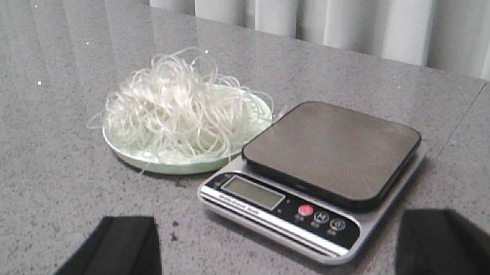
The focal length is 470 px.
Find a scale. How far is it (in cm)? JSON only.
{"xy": [315, 182], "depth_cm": 39.7}
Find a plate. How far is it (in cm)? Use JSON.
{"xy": [142, 159], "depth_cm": 45.7}
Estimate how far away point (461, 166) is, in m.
0.485
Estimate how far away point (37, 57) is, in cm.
73.8
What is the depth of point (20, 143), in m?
0.515
